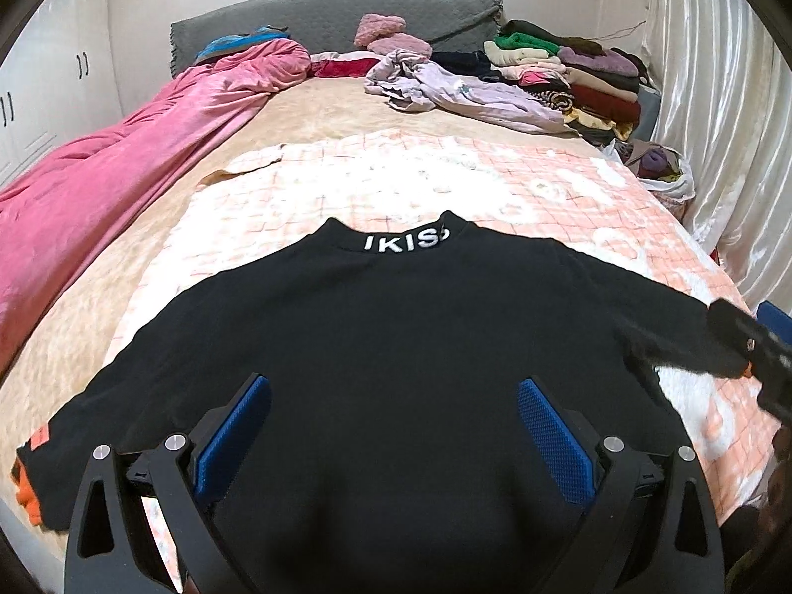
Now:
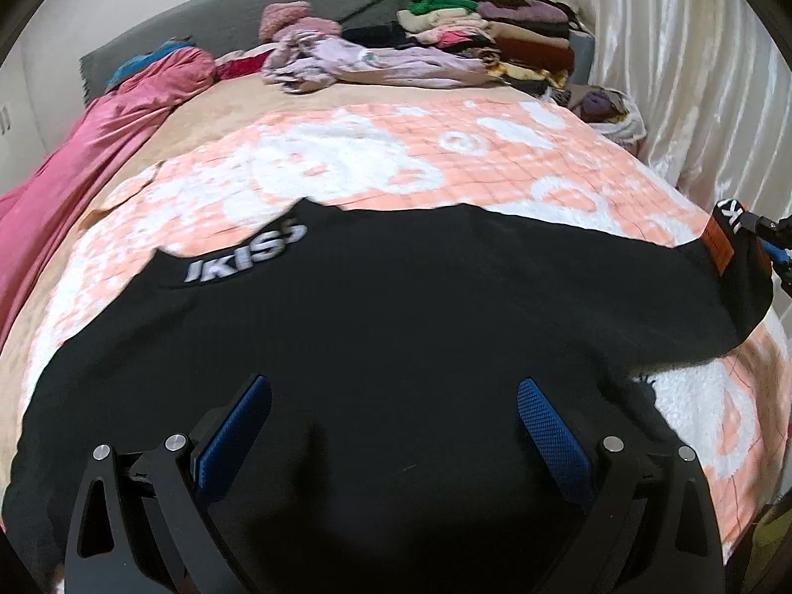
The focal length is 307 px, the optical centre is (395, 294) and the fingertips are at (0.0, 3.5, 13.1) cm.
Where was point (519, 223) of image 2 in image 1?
[587, 259]
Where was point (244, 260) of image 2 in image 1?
[410, 244]
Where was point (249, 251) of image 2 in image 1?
[414, 238]
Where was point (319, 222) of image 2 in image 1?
[459, 230]
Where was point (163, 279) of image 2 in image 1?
[341, 241]
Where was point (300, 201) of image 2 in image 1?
[445, 211]
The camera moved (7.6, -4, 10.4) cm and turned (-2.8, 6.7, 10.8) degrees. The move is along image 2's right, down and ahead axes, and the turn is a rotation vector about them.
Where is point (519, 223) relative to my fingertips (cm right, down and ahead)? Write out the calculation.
Same point in image 1: (587, 259)
Lens distortion: too large to triangulate
Estimated depth ≈ 23.3 cm
Right of the camera ≈ 10.2 cm
Down from the camera ≈ -5.8 cm
Offset = (right, down, depth) − fingertips = (10.2, -5.8, 23.3) − (0.0, 3.5, 13.1) = (10.2, -9.3, 10.2) cm
Is that point where the fingertips would close? no
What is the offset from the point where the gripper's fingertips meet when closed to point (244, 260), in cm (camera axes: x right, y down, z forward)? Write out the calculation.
Same point in image 1: (410, 244)
Lens distortion: too large to triangulate
Estimated depth ≈ 19.6 cm
Right of the camera ≈ -10.6 cm
Down from the camera ≈ -2.4 cm
Offset = (right, down, depth) − fingertips = (-10.6, -2.4, 19.6) − (0.0, 3.5, 13.1) = (-10.6, -5.9, 6.5) cm
Is that point where the fingertips would close? no
